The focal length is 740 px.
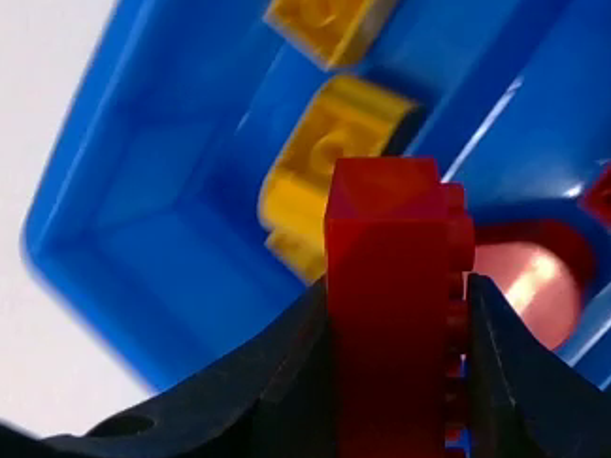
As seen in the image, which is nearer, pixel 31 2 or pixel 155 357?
pixel 155 357

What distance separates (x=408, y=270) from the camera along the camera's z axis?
11.5 cm

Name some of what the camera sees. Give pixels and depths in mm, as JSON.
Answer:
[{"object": "blue tray", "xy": [117, 204], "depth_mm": 280}, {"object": "red lego brick", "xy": [391, 374], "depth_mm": 122}]

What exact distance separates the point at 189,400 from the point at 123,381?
0.318 m

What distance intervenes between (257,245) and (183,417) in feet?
0.765

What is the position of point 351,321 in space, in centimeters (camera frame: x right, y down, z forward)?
(0.8, 1.5, 12.0)

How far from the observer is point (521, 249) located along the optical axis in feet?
0.727

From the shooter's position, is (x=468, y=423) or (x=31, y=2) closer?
(x=468, y=423)

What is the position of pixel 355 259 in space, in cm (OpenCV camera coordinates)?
(0.8, 0.5, 11.6)

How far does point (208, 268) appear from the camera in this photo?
297 millimetres

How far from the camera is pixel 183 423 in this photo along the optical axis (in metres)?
0.081

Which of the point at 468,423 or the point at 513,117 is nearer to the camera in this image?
the point at 468,423

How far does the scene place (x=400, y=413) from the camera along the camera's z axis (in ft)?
0.410

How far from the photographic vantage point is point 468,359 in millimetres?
123

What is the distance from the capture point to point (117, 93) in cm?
23.5

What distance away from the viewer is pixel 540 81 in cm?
23.6

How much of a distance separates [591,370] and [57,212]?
0.189 metres

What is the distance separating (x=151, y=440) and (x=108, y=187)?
0.673ft
